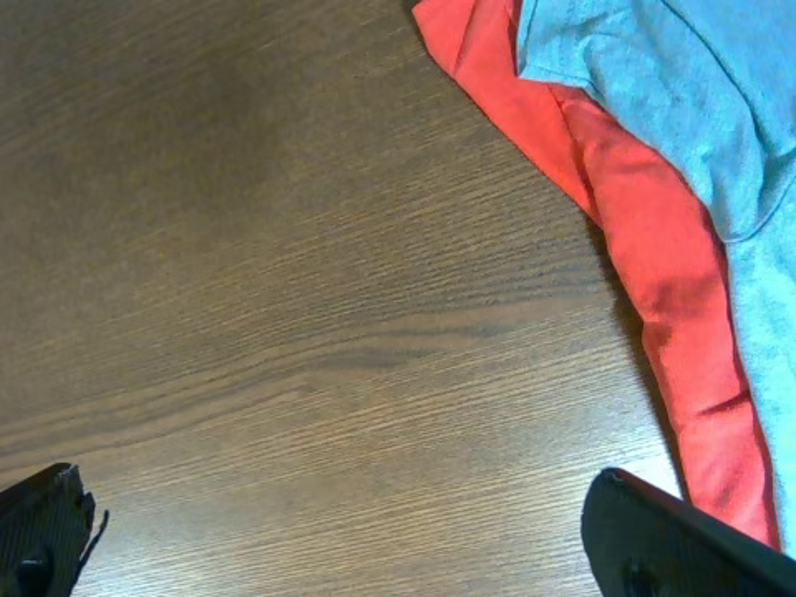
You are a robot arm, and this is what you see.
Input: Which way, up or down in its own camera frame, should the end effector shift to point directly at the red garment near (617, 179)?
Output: up
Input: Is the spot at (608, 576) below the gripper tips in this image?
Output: yes
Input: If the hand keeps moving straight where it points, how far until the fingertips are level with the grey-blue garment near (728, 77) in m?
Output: 0.153 metres
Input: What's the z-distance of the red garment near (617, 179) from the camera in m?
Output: 0.224 metres
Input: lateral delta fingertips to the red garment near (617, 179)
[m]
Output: right 0.117 metres
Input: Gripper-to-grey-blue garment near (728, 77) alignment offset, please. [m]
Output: right 0.152 metres, up 0.063 metres
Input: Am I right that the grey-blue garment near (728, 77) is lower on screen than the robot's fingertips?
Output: no
